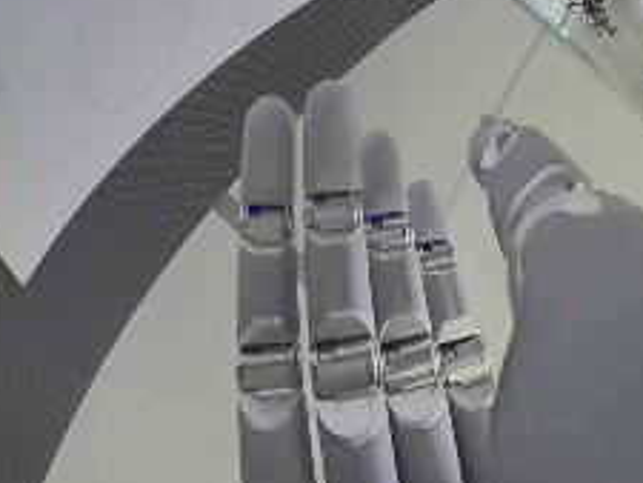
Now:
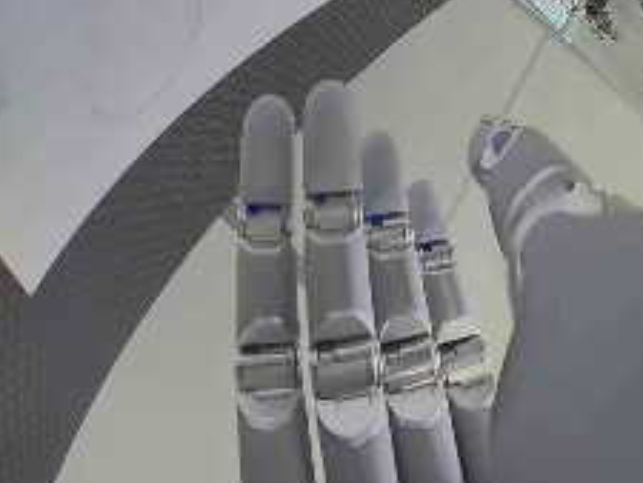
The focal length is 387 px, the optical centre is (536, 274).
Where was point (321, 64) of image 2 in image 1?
[315, 56]
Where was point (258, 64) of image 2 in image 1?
[251, 55]
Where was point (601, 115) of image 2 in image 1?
[597, 111]
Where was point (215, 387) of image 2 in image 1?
[212, 381]
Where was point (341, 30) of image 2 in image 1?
[335, 22]
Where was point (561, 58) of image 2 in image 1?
[558, 54]
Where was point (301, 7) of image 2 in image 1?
out of view
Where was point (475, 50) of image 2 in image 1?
[471, 44]
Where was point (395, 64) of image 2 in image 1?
[391, 58]
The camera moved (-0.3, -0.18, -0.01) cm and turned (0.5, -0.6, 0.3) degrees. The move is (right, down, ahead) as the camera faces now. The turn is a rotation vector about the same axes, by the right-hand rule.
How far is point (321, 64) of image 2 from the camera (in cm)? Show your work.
Match in image 1: (315, 56)
Lens distortion: too large to triangulate
Estimated depth: about 30.7 cm
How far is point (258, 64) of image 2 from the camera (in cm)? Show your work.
Match in image 1: (251, 55)
Lens distortion: too large to triangulate
Estimated depth: about 20.8 cm
